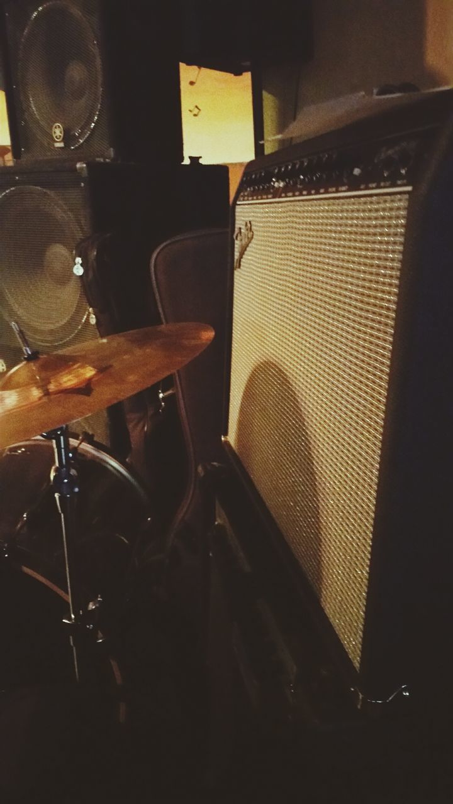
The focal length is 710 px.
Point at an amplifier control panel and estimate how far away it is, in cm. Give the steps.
Pixel: (340, 169)
Edges: (240, 189), (421, 155)
Span in pixels = sqrt((421 - 240)**2 + (189 - 155)**2) = 184 px
True span ~ 19.5 cm
Distance = focal length * true span / span in pixels = 710 * 19.5 / 184 = 75.2 cm
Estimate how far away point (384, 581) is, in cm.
69.0
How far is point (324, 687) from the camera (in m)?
0.782
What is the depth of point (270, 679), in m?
0.874
